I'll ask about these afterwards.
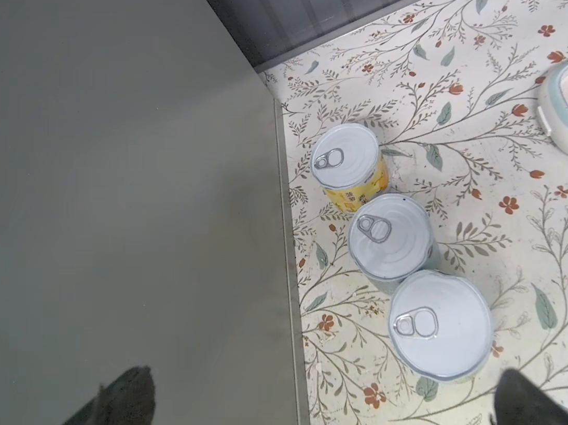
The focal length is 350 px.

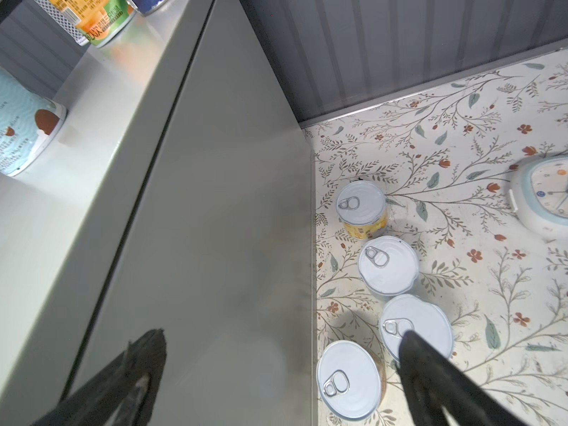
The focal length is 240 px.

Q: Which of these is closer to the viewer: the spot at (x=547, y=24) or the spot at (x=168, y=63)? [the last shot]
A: The spot at (x=168, y=63) is closer.
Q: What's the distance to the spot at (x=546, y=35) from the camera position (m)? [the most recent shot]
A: 0.424 metres.
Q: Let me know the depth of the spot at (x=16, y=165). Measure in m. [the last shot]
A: That's 0.195 metres.
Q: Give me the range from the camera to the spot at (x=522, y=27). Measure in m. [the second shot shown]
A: About 0.417 metres from the camera.
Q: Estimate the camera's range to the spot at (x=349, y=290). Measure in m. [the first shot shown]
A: About 0.360 metres.
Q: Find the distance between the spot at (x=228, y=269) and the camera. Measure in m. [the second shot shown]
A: 0.202 metres, roughly.
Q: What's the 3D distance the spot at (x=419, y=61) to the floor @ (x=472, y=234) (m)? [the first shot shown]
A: 0.234 metres or so.
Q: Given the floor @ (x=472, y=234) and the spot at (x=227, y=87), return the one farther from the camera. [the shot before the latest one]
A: My answer is the spot at (x=227, y=87).
